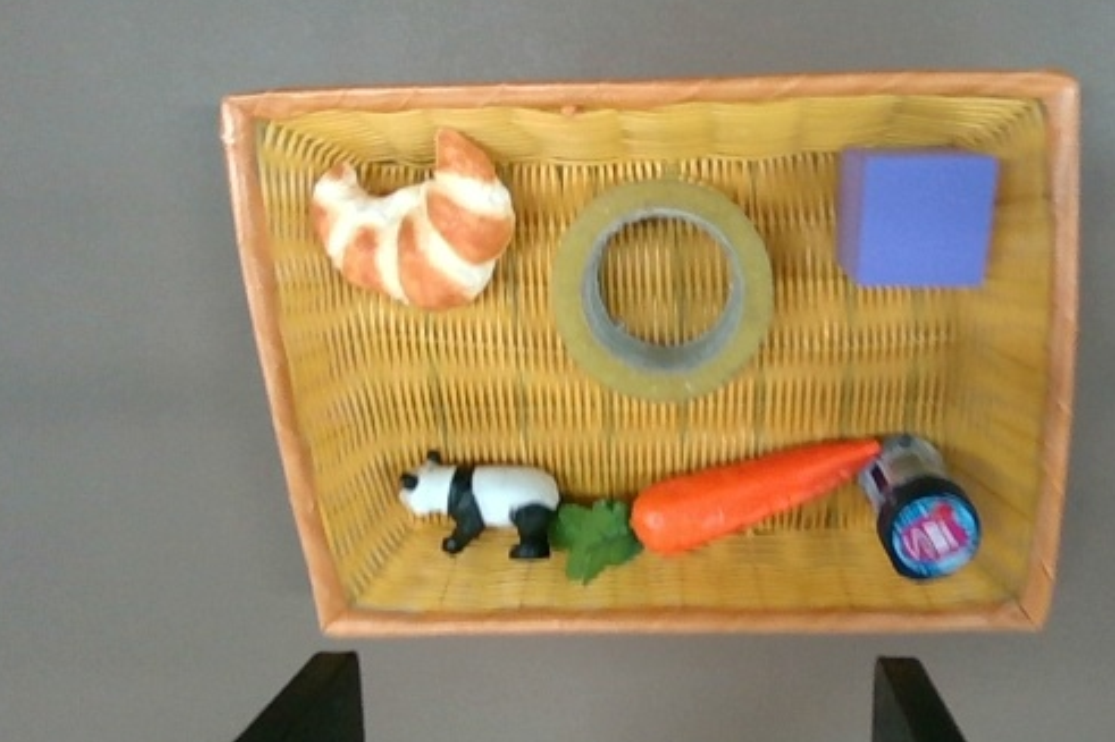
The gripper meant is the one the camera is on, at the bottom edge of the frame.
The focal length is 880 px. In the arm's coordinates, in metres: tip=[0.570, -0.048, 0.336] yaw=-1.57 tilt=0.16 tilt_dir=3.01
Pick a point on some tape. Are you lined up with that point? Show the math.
Tape: pixel (657, 373)
Spot straight below the gripper: (664, 351)
Error right in the picture ≈ -0.004 m
Error up in the picture ≈ -0.006 m
Picture right, in the arm's axes = (cos(yaw), sin(yaw)) = (cos(-1.57), sin(-1.57)) = (0.001, -1.000)
Picture up, in the arm's axes = (-sin(yaw), cos(yaw)) = (1.000, 0.001)
Move = error right × picture right + error up × picture up = -0.004 × (0.001, -1.000) + (-0.006) × (1.000, 0.001) = (-0.006, 0.004) m
New position = tip + move = (0.570, -0.048) + (-0.006, 0.004) = (0.564, -0.044) m
Length of the move = √((-0.006)² + 0.004²) = 0.007 m
Lined up (within 0.02 m)? 0.007 < 0.02, so yes
